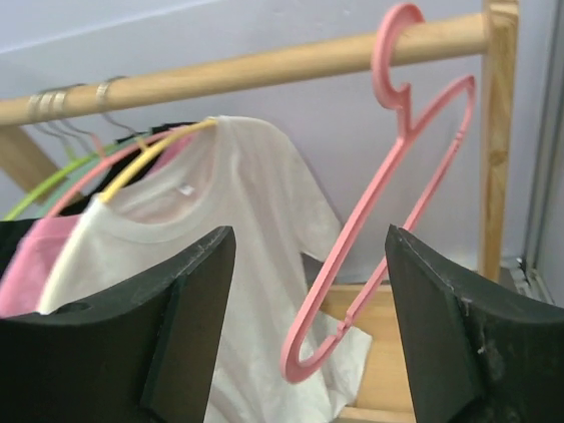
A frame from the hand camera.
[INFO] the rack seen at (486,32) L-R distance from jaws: 12 cm to the right
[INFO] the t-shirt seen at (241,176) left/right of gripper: left
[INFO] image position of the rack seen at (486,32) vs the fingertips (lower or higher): higher
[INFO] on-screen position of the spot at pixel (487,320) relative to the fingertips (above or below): below
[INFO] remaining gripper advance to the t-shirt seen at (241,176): 26 cm
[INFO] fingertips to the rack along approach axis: 17 cm
